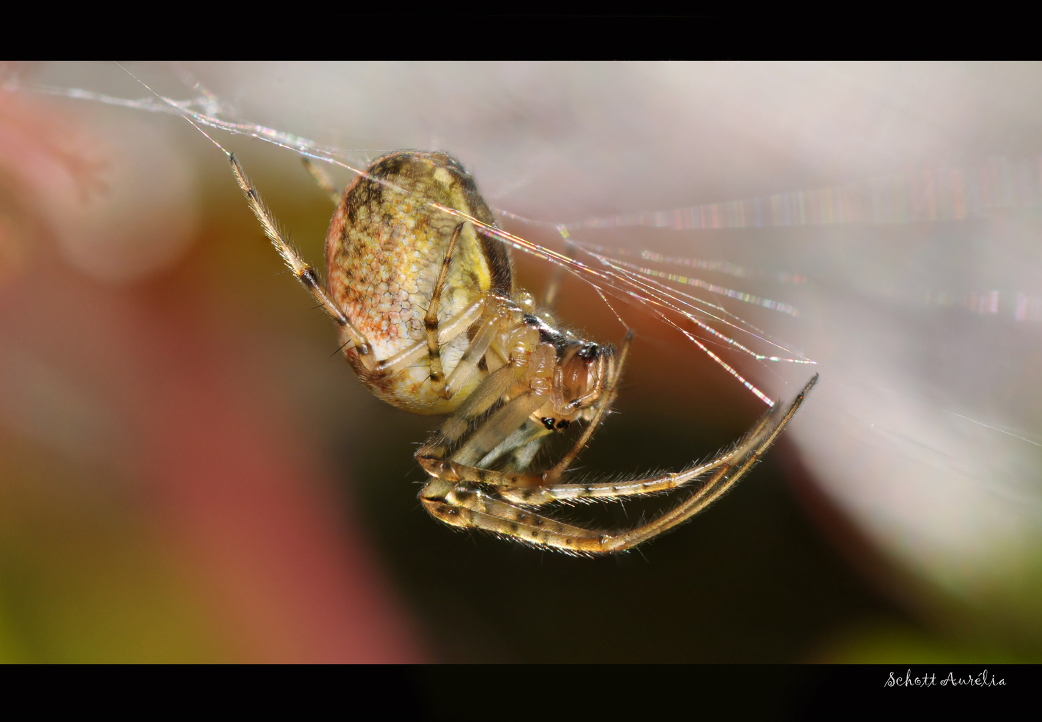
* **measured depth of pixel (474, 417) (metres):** 0.013
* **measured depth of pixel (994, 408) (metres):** 0.017
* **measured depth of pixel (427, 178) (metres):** 0.011
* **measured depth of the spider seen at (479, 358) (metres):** 0.013
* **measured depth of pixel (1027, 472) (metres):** 0.014
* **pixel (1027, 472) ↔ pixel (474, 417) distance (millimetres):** 13
